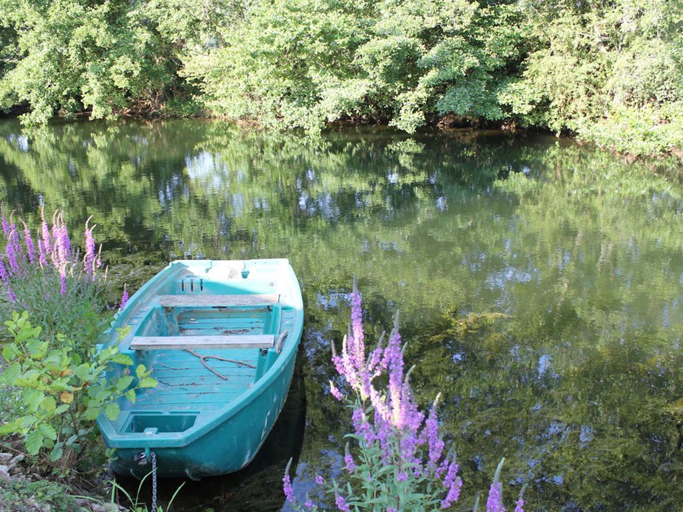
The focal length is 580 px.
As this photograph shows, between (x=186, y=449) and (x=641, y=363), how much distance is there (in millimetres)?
4416

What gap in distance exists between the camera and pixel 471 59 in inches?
747

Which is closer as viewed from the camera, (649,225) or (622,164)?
(649,225)

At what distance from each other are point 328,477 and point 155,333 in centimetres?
210

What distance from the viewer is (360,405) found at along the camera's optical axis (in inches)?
103

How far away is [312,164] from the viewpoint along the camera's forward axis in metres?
16.1

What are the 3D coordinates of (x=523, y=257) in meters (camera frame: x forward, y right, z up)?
(8.60, 2.71, -0.02)

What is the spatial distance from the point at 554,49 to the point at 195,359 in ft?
58.8

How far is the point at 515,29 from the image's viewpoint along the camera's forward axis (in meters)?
19.9

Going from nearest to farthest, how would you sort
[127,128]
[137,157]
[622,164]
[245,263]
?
[245,263] < [622,164] < [137,157] < [127,128]

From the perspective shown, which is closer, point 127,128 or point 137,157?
point 137,157

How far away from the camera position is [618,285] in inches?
297

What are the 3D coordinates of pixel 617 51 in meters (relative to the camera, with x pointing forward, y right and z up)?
(17.53, 8.39, 6.20)

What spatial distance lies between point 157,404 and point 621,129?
16.2m

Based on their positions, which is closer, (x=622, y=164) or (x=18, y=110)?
(x=622, y=164)

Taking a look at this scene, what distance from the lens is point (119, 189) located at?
44.5ft

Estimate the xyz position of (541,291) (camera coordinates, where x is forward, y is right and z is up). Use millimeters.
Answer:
(7367, 2555, -446)

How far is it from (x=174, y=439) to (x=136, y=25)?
27.9 m

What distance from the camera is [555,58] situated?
61.3ft

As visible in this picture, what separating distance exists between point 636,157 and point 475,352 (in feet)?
41.7

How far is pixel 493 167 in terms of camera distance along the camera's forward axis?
15492mm

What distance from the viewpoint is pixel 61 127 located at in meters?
26.4

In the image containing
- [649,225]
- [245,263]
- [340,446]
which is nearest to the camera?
[340,446]
